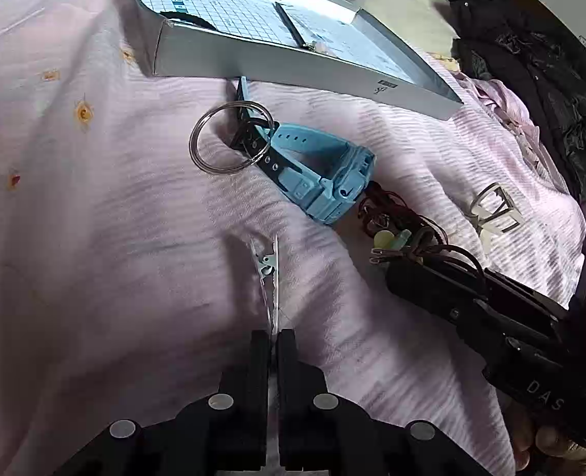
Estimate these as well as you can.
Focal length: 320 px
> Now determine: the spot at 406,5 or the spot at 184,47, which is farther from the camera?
the spot at 406,5
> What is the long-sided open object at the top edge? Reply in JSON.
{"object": "tray"}
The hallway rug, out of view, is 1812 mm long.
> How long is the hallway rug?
1812 mm long
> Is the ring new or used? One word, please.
Unknown
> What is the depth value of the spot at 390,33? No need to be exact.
15 inches
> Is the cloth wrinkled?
Yes, the cloth has wrinkles in it.
